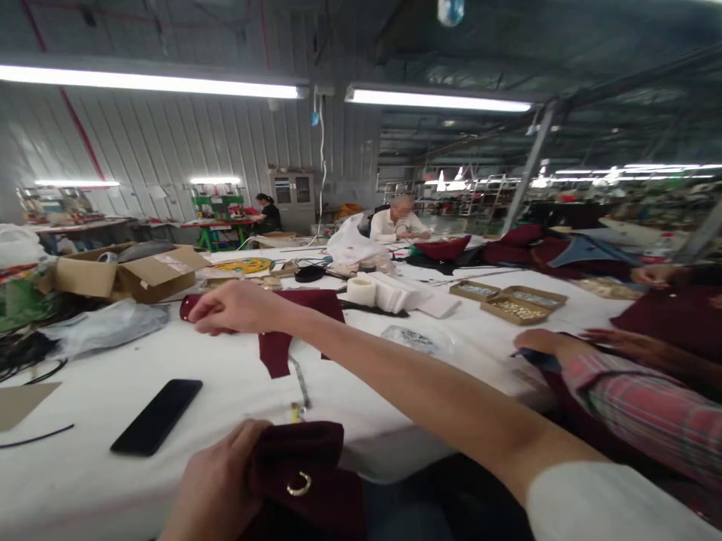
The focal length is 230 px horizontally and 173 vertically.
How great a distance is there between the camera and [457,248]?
1484 mm

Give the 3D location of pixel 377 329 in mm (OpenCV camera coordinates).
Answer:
(45, 238, 740)

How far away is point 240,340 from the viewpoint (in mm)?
619

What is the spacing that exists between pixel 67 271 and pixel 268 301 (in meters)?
1.061

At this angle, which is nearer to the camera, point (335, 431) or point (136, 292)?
point (335, 431)

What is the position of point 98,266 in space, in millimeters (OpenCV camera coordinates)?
(-928, -18, 654)

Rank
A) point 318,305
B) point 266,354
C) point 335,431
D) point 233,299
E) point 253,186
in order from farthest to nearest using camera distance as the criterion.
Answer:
point 253,186 → point 318,305 → point 266,354 → point 335,431 → point 233,299

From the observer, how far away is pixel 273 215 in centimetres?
387.9

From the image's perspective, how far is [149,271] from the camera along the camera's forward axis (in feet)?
2.311

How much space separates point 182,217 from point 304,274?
4.952 meters

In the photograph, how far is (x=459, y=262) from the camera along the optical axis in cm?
148.3

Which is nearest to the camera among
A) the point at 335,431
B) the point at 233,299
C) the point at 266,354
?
the point at 233,299

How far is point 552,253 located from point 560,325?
0.627 meters

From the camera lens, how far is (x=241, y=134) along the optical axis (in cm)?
353.6

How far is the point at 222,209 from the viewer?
3610 mm

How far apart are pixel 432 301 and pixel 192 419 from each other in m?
0.786

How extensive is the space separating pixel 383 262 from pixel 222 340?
797 mm

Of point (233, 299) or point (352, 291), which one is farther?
point (352, 291)

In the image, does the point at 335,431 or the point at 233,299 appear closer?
the point at 233,299

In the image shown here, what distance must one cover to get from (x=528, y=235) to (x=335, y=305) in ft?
4.414

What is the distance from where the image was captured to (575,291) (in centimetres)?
113.7

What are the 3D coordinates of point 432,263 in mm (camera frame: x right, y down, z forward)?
(392, -54, 1448)

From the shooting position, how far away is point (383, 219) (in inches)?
86.84
